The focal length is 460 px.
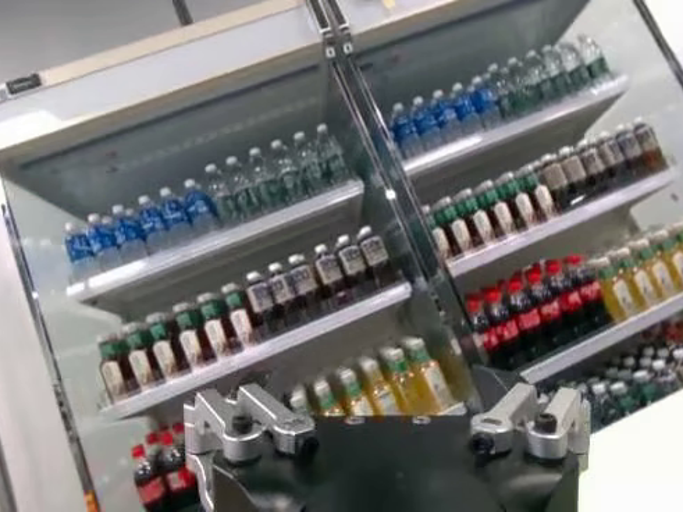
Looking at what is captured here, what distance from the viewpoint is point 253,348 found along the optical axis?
1255 mm

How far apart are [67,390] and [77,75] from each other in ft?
2.556

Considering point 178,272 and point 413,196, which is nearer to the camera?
point 413,196

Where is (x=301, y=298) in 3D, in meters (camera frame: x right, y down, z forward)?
(-0.115, 0.122, 1.318)

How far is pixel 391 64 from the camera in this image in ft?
4.951

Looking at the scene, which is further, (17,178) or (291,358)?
(291,358)

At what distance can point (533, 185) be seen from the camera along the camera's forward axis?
143.1 centimetres

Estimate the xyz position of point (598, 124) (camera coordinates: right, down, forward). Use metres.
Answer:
(0.980, -0.500, 1.725)

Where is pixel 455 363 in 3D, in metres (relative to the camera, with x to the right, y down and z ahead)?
(0.303, 0.286, 1.208)

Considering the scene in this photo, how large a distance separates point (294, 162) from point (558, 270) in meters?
0.872

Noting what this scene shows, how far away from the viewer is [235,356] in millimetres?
1249

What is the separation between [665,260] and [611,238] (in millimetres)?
399

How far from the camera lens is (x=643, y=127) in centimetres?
148.2

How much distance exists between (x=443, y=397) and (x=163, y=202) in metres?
1.030

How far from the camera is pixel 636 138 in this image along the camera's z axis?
147.4 centimetres

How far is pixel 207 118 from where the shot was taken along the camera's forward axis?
1.352 meters

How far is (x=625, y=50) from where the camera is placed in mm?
1494

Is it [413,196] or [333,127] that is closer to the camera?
[413,196]

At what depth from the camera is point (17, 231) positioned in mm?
1244

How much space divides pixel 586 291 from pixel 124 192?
4.888ft

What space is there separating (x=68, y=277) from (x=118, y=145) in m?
0.417
